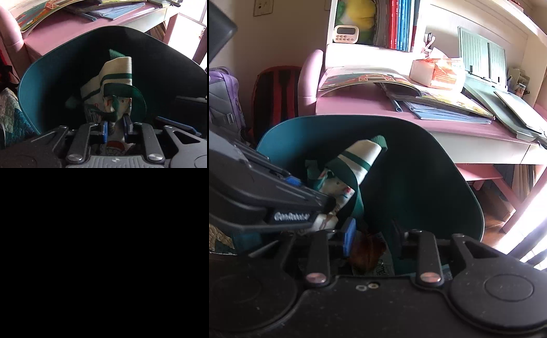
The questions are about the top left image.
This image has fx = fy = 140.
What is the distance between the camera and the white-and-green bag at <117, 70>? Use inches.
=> roughly 6in
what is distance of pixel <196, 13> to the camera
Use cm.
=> roughly 187cm
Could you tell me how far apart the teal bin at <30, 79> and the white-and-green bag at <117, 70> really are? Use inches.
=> roughly 4in
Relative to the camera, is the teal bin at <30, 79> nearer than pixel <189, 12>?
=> yes
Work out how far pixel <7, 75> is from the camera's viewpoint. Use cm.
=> roughly 54cm
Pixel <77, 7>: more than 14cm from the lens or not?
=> yes
